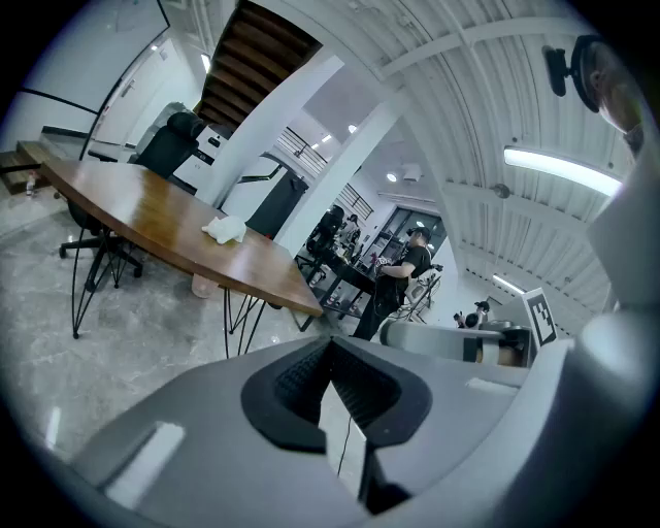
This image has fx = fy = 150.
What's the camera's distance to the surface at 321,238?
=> 2.326 m
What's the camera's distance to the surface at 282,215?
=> 1.646 m
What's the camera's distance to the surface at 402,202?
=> 7.092 m
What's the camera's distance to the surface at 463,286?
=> 4.106 m
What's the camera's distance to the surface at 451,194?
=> 2.065 m
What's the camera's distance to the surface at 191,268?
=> 0.287 m
